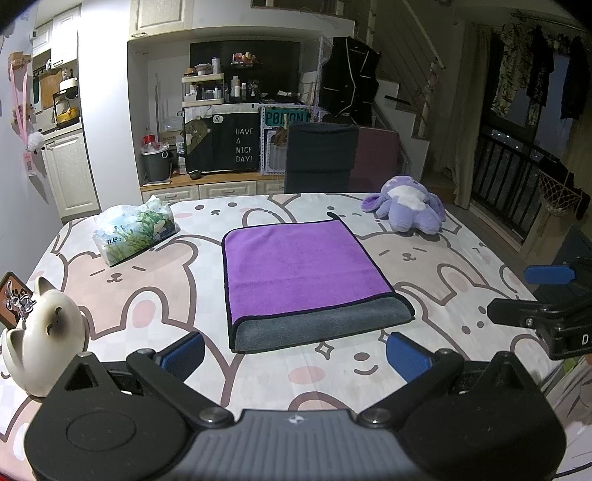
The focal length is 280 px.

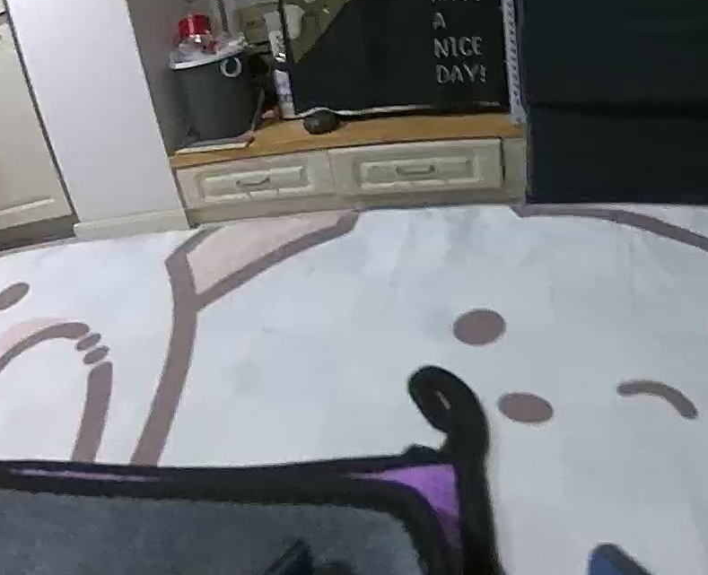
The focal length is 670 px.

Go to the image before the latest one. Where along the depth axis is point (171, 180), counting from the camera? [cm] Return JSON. {"value_cm": 208.8}
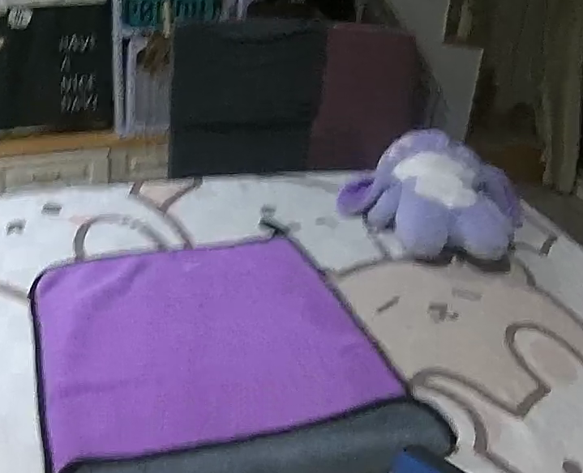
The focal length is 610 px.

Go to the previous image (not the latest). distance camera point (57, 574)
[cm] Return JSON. {"value_cm": 17.5}
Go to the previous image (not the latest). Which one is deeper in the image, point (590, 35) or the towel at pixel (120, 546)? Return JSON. {"value": "point (590, 35)"}
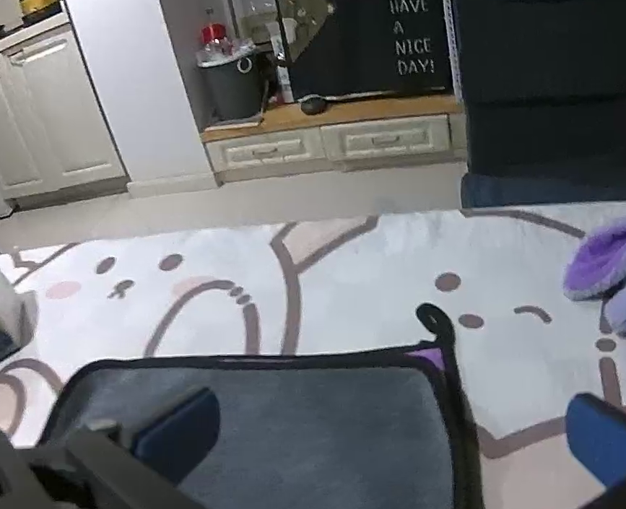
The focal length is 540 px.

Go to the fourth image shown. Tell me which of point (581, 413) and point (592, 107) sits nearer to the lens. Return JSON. {"value": "point (581, 413)"}
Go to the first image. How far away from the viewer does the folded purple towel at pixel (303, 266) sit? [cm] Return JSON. {"value_cm": 52.4}
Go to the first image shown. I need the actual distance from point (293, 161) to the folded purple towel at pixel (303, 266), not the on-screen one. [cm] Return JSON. {"value_cm": 94.4}
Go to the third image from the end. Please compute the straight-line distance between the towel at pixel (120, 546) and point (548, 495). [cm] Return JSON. {"value_cm": 12.8}
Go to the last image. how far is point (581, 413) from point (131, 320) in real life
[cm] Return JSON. {"value_cm": 41.0}
